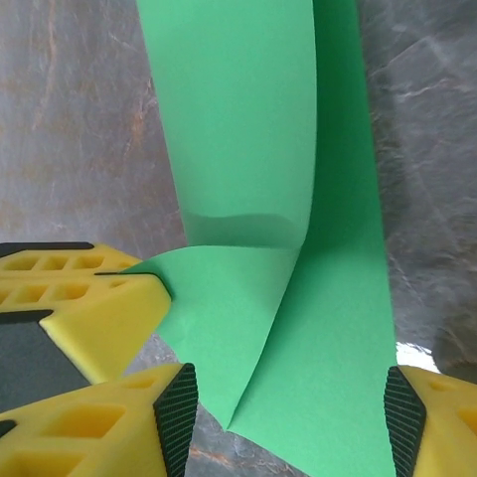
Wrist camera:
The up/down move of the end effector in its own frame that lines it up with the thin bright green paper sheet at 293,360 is 2.4 cm down.
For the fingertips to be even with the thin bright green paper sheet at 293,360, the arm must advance 3.2 cm.
